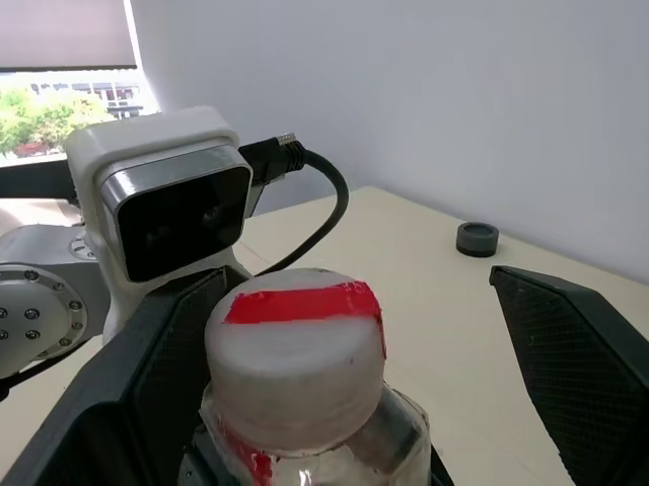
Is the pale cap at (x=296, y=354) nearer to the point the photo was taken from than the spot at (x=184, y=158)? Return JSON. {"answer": true}
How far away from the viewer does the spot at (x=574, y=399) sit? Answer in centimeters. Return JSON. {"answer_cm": 7.0}
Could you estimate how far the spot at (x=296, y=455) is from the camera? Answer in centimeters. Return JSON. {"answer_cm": 8.2}
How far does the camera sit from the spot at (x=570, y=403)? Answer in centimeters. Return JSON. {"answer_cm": 7.1}
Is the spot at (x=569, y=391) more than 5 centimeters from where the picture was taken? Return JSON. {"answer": true}
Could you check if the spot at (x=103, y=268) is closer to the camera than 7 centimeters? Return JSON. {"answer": false}
